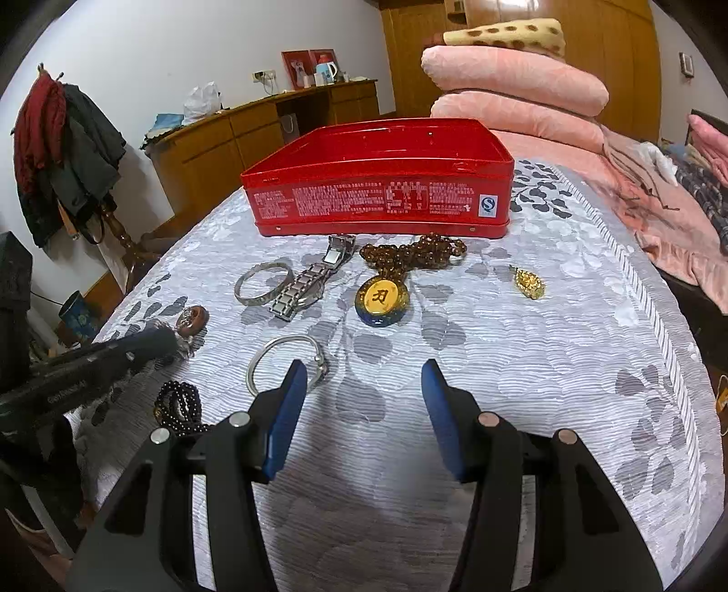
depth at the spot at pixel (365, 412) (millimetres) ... 129
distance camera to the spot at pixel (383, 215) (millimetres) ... 228
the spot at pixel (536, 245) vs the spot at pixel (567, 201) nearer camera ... spot at pixel (536, 245)
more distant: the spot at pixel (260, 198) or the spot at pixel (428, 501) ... spot at pixel (260, 198)
